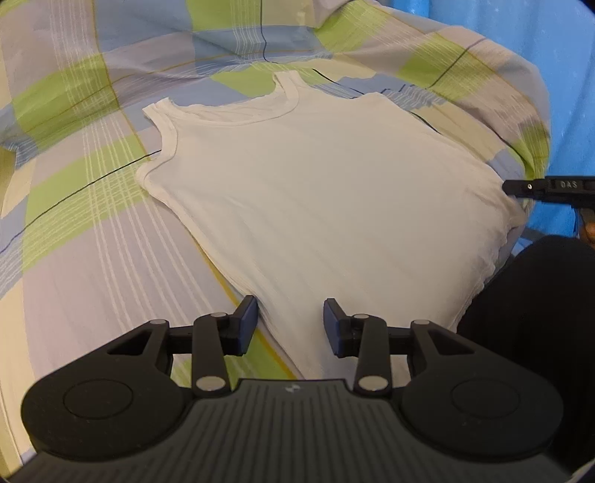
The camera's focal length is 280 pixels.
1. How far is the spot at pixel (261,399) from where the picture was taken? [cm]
The spot at pixel (261,399) is at a depth of 5.5 centimeters.
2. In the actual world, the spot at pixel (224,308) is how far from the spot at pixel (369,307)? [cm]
The direct distance between the spot at pixel (224,308) and the spot at pixel (369,307) works out to 9.2 centimeters.
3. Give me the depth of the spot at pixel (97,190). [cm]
The camera is separated from the spot at pixel (97,190) by 22.4 centimeters.
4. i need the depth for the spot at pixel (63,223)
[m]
The camera is separated from the spot at pixel (63,223) by 0.195 meters.
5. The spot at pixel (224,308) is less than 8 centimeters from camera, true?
No.
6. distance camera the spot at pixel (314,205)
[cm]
The distance from the camera to the spot at pixel (314,205) is 21.7 centimeters.
